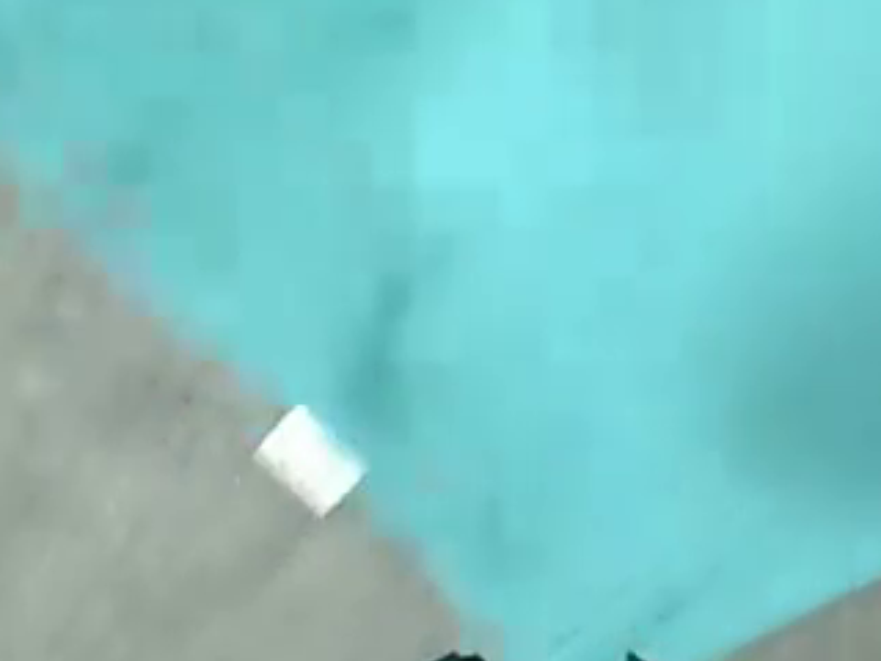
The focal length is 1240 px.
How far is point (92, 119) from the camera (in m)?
0.164
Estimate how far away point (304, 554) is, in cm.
19.7
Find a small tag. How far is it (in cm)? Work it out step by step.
Location: (309, 464)
Edge pixels: (272, 426), (349, 494)
Size in pixels = sqrt((349 - 272)^2 + (494 - 426)^2) = 103 px
Physical size: about 1.5 cm
Depth = focal length * physical size / size in pixels = 1240 * 1.5 / 103 = 18.1 cm
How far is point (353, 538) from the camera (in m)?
0.195
